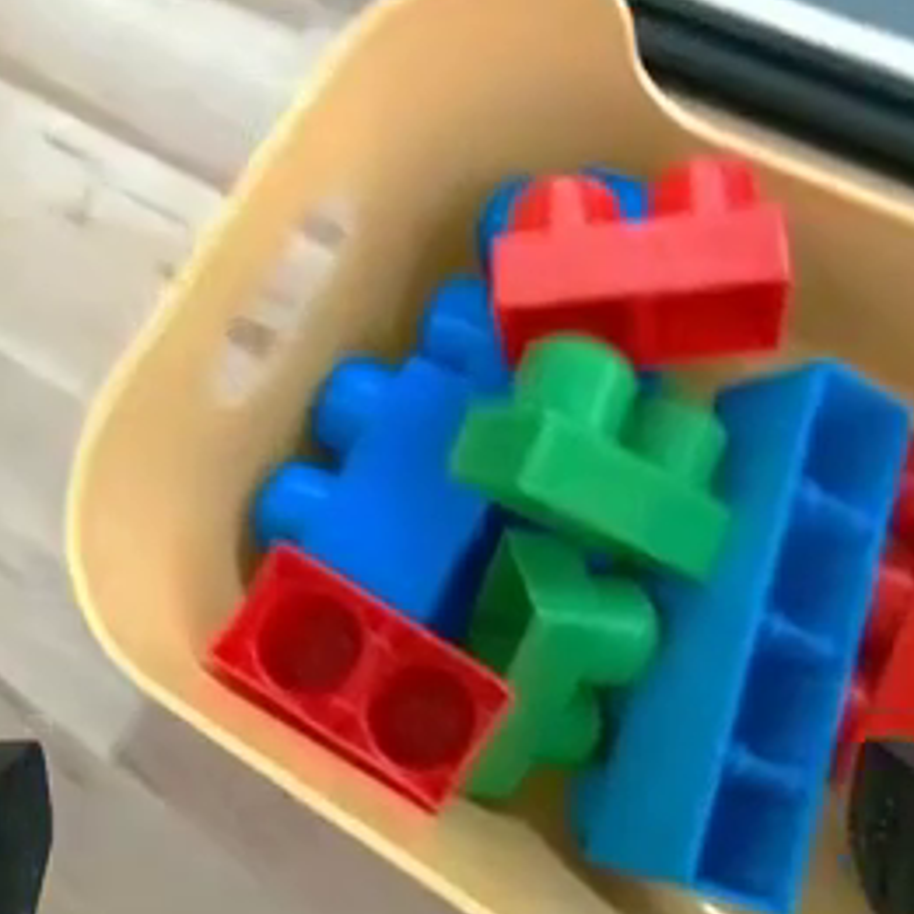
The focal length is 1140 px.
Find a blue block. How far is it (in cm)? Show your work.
Location: (702, 796)
Edges: (677, 880), (805, 367)
Size in the image = √((805 − 677)² + (880 − 367)²) = 529 px
Physical size ≈ 12.2 cm
Distance from the camera = focal length × physical size ÷ size in the image = 1140 × 12.2 ÷ 529 = 26.3 cm
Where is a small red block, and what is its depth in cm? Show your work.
Location: (327, 660)
Edges: (241, 603), (475, 751)
Size in the image = √((475 − 241)² + (751 − 603)²) = 277 px
Physical size ≈ 6.3 cm
Distance from the camera = focal length × physical size ÷ size in the image = 1140 × 6.3 ÷ 277 = 25.9 cm
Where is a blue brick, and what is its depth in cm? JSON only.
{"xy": [376, 516], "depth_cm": 27.9}
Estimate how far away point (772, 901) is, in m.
0.255
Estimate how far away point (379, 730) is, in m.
0.263
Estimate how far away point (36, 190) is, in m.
0.417
